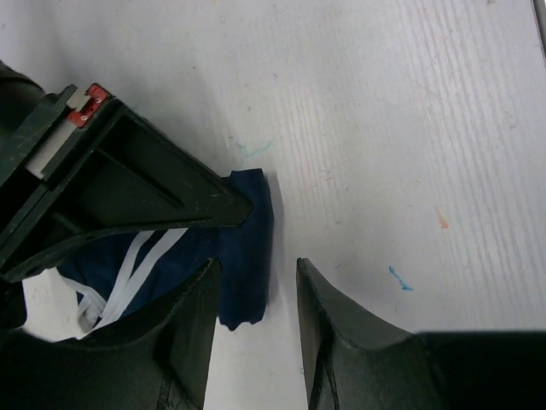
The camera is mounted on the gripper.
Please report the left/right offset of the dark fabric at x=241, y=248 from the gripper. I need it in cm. Left: 1.2 cm
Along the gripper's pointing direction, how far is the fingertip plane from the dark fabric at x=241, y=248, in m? 0.024 m
